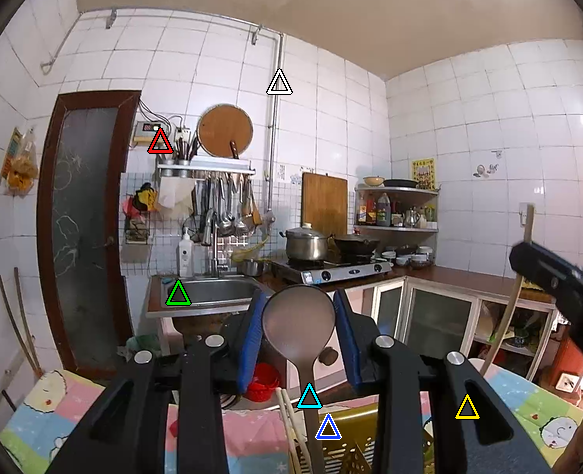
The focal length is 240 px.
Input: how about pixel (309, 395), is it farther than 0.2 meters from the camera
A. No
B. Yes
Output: A
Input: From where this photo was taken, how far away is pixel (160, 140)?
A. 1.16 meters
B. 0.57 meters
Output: A
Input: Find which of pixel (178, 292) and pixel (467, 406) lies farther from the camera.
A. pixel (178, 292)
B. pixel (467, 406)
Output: A
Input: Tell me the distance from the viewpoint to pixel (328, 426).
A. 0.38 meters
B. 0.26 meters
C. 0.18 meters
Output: C
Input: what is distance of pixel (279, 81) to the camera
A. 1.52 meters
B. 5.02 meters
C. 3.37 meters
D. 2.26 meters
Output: A
